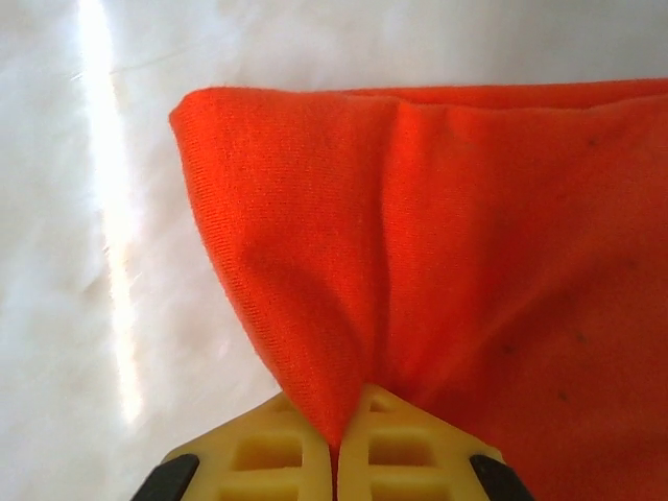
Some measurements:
State how much farther from the camera the point at (446,21) is than the point at (423,432). Use cm. Digits only.
Answer: 3.2
State how much farther from the camera the point at (574,238) is than the point at (328,311). Use cm. Digits only.
Answer: 2.9
From the camera, how far is the point at (214,385) in cm? Digits only.
Answer: 11.0
